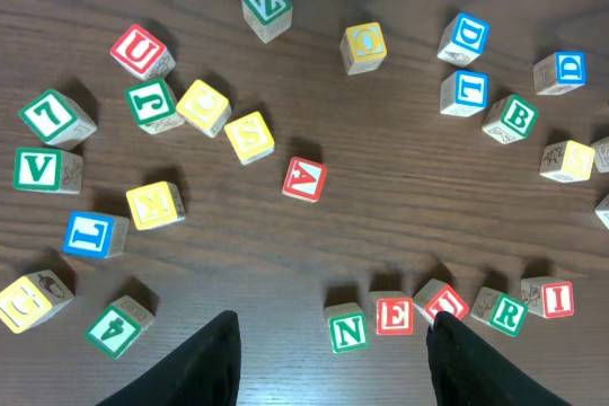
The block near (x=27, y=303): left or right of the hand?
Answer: left
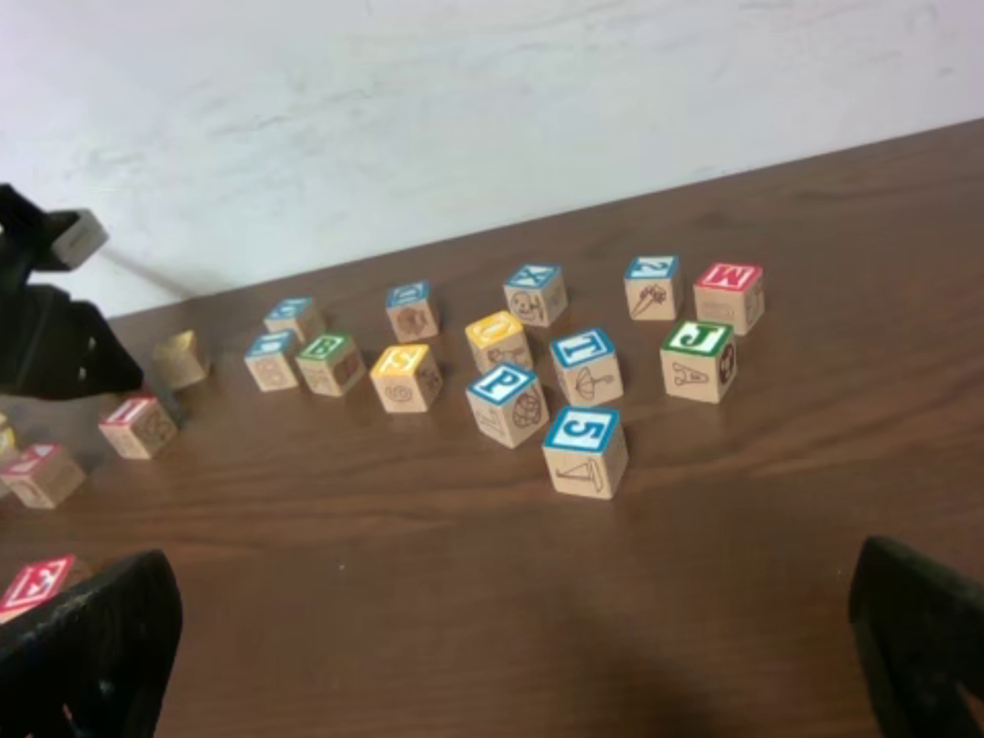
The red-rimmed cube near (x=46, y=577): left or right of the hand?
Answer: left
